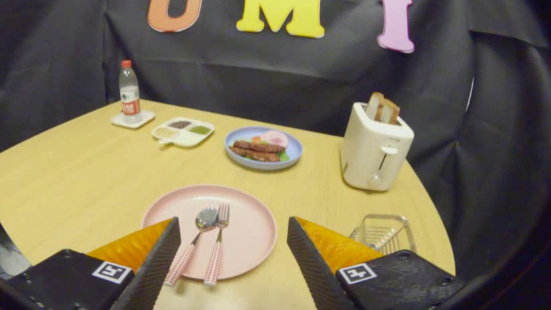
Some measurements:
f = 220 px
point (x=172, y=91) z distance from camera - 84 cm
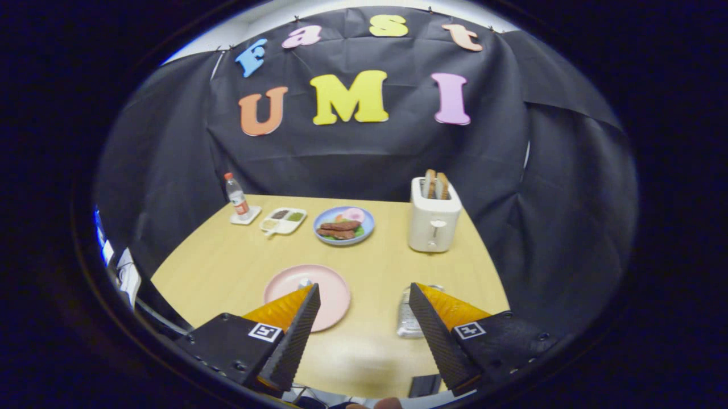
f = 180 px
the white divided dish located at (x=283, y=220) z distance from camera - 61 cm
